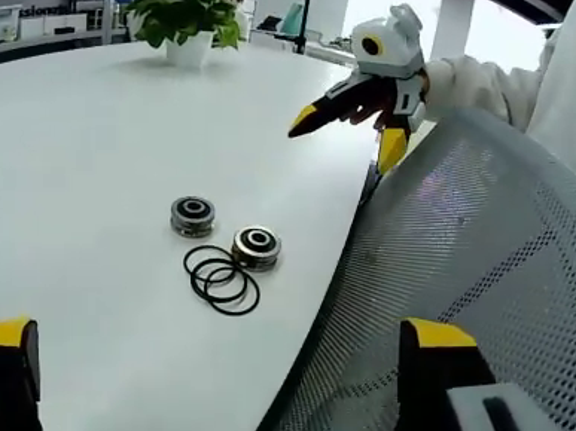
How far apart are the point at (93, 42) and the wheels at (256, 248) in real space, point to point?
approximately 2.79 metres
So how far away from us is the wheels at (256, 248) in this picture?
approximately 0.26 metres
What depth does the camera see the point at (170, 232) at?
approximately 0.28 metres
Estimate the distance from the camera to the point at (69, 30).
approximately 1.68 metres
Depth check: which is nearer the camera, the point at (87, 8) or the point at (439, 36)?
the point at (87, 8)
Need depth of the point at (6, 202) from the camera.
approximately 0.23 metres
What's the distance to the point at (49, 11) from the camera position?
approximately 1.65 metres
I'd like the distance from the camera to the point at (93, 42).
approximately 2.00 metres
